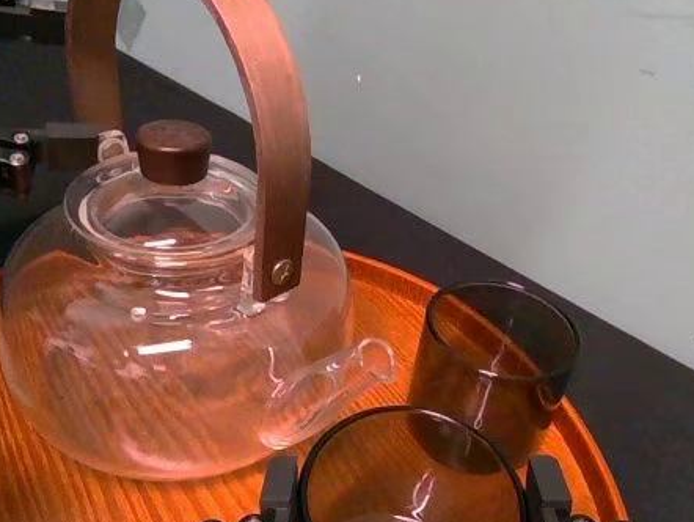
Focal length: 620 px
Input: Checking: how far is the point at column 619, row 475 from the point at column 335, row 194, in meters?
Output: 0.294 meters
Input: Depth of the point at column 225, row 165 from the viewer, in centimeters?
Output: 26.6 centimeters
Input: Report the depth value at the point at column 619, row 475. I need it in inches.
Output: 10.8 inches
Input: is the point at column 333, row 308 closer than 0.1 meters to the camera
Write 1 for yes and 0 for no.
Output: 0
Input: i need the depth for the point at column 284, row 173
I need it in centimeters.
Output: 19.0 centimeters
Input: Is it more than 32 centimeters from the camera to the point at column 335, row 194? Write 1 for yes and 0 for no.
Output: 1
